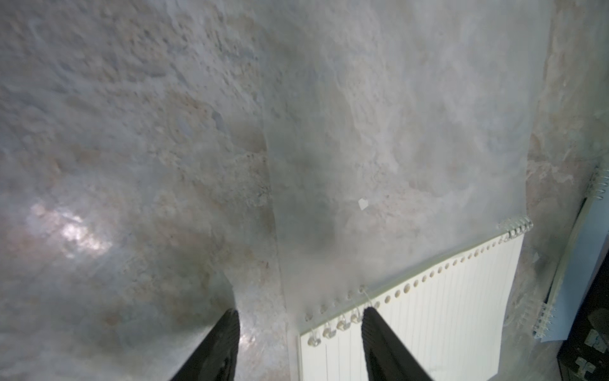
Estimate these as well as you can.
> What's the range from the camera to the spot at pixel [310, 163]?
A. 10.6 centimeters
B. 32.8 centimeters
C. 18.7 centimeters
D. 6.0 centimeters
A. 10.6 centimeters
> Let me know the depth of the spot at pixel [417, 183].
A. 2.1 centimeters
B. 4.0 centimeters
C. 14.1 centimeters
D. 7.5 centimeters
C. 14.1 centimeters
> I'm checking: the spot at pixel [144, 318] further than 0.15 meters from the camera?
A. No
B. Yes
A. No
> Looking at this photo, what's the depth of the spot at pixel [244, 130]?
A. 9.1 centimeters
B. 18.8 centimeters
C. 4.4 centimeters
A. 9.1 centimeters
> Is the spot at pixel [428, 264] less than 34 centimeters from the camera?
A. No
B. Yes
B. Yes
